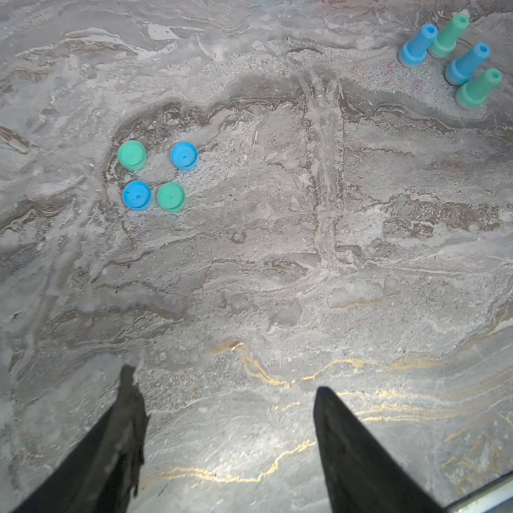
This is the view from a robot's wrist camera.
1. Would a rule saying the gripper must be to the right of the green cap at <171, 197>, in the camera's view, be satisfied?
yes
2. Which way should the gripper drift, right or left, to steer clear of the blue cap at <137, 196>?
right
